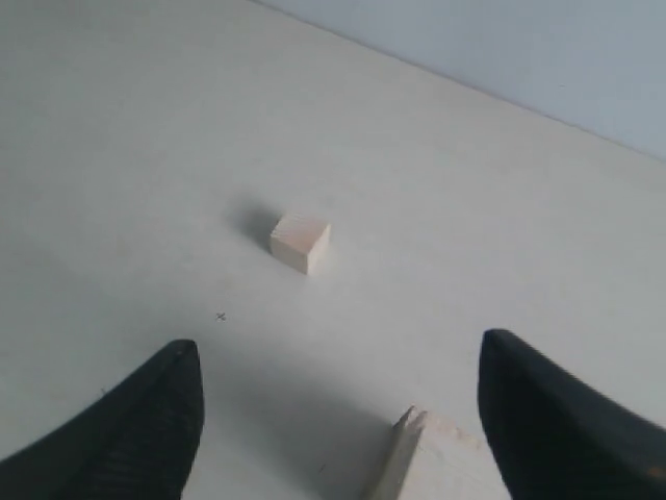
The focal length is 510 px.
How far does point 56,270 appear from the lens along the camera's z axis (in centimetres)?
45.8

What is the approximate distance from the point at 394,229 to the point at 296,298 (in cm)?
11.8

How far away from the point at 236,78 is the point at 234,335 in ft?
1.008

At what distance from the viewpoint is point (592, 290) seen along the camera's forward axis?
1.551ft

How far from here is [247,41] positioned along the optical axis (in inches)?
24.58

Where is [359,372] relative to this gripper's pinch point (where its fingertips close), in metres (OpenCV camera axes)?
(0.022, 0.083, 0.302)

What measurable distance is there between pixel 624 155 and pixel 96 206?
1.802 ft

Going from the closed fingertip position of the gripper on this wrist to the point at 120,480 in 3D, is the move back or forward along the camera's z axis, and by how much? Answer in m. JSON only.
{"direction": "back", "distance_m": 0.042}

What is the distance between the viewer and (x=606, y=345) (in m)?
0.446

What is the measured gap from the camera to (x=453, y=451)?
220 millimetres

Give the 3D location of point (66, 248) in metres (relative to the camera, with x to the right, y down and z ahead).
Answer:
(-0.240, 0.016, 0.469)

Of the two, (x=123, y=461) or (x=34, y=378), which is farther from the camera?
(x=34, y=378)

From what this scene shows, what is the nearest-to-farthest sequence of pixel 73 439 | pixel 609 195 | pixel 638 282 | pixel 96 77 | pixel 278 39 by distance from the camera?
pixel 73 439 → pixel 638 282 → pixel 609 195 → pixel 96 77 → pixel 278 39

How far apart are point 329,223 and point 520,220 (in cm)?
19.8

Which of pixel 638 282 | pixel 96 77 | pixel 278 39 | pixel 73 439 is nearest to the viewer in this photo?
pixel 73 439

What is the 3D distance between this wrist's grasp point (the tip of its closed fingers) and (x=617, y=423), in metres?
0.059

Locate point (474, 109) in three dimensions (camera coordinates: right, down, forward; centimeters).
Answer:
(16.2, -13.7, 58.5)

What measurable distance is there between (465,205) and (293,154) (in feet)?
0.602

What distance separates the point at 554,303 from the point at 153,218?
0.378m

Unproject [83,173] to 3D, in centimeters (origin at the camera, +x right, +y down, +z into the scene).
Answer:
(-24.5, -5.6, 51.2)

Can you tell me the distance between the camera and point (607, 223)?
51.2 cm

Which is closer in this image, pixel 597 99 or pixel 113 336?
pixel 113 336

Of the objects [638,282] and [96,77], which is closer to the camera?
[638,282]

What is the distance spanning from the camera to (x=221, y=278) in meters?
0.460

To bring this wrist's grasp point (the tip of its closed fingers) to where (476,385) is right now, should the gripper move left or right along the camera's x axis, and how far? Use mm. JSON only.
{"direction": "right", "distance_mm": 117}

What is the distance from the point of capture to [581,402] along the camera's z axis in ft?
0.276

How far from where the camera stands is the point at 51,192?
499 millimetres
